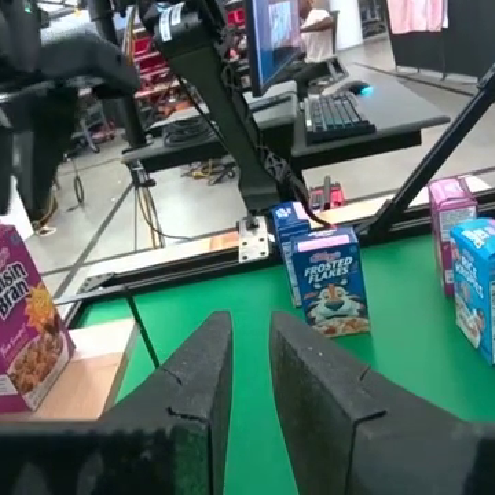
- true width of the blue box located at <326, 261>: 2.7 inches
